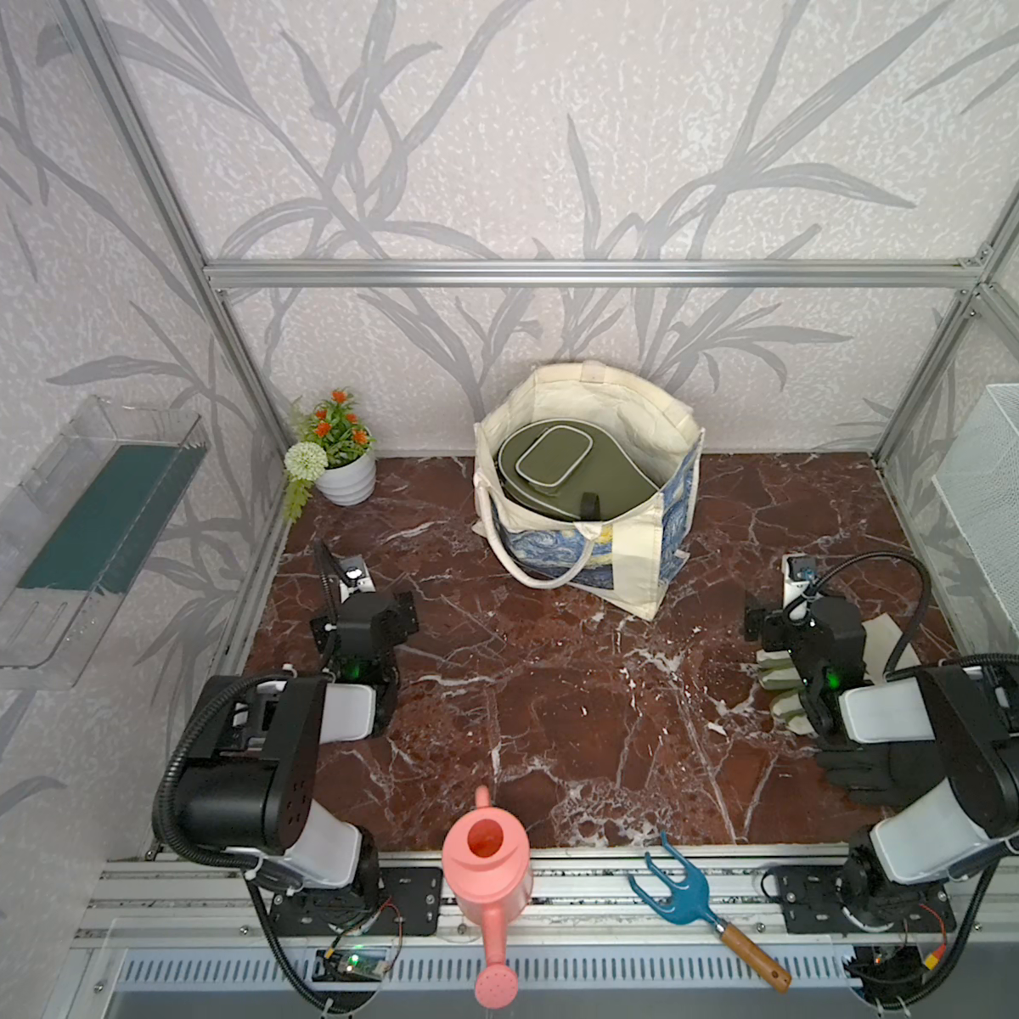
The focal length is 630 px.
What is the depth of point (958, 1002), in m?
0.695
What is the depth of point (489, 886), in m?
0.663
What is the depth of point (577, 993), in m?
0.697
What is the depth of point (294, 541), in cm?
109.7
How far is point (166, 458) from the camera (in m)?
0.723
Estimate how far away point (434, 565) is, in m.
1.076
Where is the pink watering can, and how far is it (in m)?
(488, 875), 0.669 m
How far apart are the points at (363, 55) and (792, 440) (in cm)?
96.6
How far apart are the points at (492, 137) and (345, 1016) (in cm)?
107.5
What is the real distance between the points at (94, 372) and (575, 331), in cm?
68.5
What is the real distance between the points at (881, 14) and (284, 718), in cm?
98.9
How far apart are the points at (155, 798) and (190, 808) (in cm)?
2.4
